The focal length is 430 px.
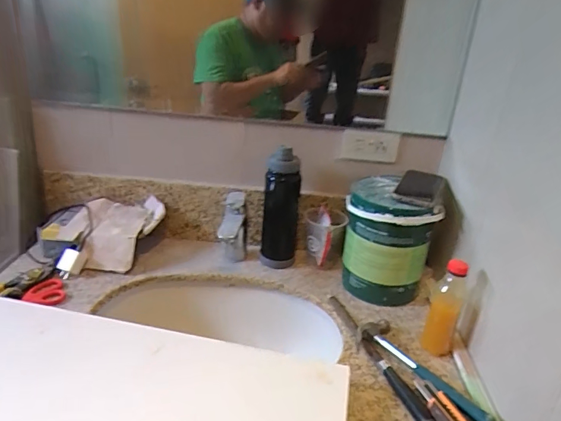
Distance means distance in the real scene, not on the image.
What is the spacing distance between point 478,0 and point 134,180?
0.83 meters

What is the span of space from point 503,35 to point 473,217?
1.023ft

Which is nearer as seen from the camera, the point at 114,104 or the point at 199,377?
the point at 199,377

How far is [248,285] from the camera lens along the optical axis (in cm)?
95.1

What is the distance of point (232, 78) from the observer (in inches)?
68.76

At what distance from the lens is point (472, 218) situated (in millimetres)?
793

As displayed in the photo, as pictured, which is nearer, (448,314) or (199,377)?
(199,377)

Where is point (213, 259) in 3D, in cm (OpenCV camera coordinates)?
(-15.5, 11.4, 100.3)

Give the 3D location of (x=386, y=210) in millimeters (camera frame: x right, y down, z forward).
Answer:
(196, -1, 799)

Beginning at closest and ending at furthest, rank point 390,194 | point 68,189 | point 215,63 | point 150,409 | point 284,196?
point 150,409, point 390,194, point 284,196, point 68,189, point 215,63

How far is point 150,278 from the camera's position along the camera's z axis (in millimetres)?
924

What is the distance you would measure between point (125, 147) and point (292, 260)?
51.7 cm

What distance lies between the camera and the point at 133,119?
1.01m

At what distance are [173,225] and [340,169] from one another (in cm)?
42.2

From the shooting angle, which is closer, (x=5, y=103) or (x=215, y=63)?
(x=5, y=103)

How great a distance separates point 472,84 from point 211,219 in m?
0.64

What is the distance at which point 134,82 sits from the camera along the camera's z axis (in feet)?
7.76

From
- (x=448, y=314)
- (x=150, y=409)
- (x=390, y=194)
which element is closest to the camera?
(x=150, y=409)

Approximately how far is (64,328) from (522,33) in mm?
862

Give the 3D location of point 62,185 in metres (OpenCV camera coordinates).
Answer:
(-0.521, -0.059, 1.033)

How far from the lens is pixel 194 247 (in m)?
1.05

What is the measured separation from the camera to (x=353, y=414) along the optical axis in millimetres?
628

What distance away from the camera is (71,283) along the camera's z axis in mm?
881
